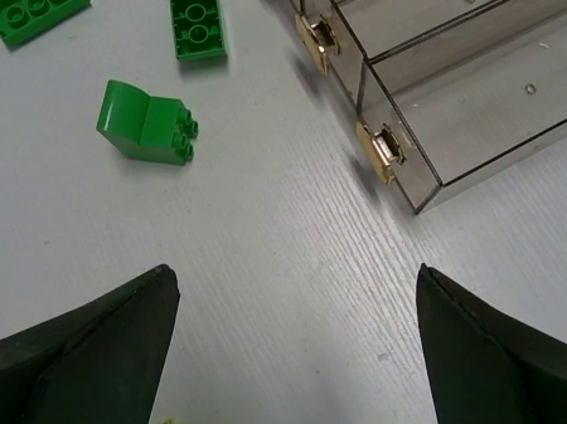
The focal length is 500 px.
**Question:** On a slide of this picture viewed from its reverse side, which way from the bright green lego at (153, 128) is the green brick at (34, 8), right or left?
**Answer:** right

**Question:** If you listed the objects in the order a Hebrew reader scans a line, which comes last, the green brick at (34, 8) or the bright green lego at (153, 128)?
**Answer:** the green brick

